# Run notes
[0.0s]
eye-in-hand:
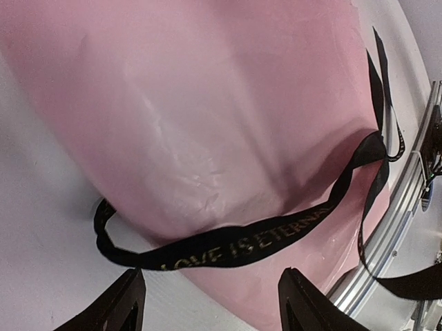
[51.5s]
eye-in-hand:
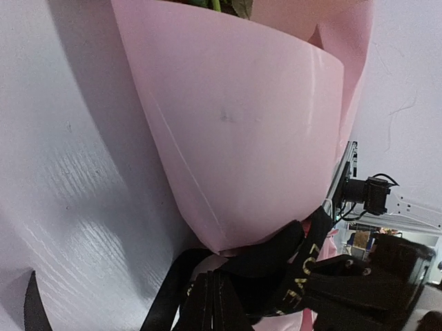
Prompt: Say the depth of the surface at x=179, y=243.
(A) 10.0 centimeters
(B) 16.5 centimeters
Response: B

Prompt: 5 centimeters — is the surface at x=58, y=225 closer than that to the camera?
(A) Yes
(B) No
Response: B

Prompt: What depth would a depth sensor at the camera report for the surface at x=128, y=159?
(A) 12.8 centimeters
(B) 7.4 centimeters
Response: A

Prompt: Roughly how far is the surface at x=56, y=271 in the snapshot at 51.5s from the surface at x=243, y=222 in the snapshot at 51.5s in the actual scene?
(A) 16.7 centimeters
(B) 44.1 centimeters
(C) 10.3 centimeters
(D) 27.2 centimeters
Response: C

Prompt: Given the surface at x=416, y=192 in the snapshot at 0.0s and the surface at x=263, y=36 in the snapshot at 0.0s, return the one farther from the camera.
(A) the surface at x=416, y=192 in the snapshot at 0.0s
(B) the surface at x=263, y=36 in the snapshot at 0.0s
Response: A

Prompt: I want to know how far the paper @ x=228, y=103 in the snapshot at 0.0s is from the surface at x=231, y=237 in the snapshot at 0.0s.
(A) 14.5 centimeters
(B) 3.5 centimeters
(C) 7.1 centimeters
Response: C

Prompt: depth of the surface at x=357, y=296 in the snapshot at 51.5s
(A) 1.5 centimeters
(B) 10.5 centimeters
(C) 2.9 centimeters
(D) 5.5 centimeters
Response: B

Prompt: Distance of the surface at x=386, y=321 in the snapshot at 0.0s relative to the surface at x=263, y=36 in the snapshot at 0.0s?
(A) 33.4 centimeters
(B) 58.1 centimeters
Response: B

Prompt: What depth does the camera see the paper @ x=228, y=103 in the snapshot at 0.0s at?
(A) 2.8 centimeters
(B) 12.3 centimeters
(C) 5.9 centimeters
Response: B

